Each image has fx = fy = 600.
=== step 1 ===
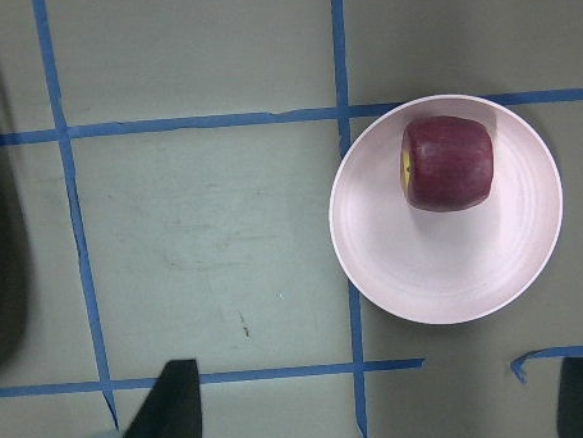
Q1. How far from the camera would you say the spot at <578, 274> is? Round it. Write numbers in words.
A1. Fifty-three centimetres

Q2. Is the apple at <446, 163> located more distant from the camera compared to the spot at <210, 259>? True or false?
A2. False

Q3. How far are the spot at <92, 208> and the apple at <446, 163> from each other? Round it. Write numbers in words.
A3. Thirty-one centimetres

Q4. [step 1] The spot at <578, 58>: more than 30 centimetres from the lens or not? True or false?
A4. True

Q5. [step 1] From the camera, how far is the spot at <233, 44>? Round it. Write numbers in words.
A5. Fifty centimetres

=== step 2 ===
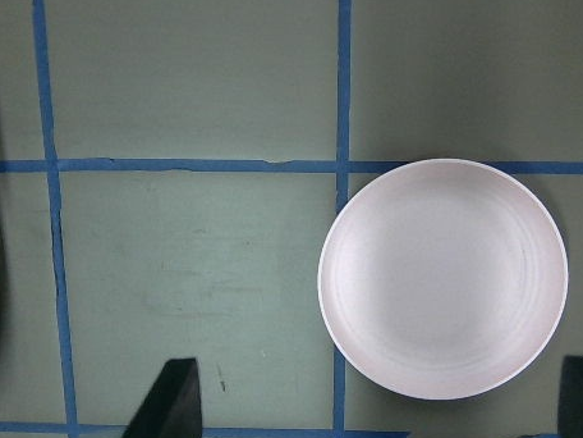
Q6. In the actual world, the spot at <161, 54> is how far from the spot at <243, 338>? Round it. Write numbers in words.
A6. Twenty-four centimetres

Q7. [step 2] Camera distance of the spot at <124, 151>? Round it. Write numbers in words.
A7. Fifty centimetres

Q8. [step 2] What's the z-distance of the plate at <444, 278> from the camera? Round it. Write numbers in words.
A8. Forty-nine centimetres

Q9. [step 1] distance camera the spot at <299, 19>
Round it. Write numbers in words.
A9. Forty-nine centimetres

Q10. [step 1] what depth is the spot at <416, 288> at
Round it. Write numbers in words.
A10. Fifty-three centimetres

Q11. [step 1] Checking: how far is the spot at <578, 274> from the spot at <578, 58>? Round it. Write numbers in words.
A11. Nineteen centimetres

